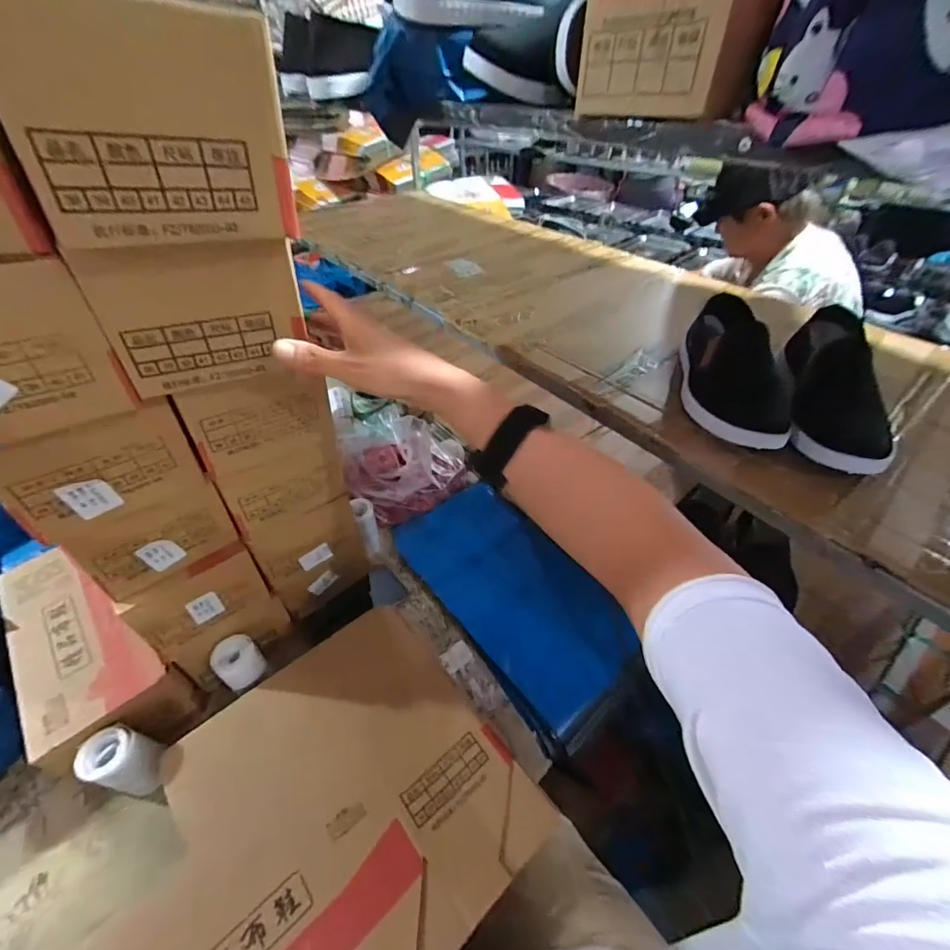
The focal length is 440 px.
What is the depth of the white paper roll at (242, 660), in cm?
54.0
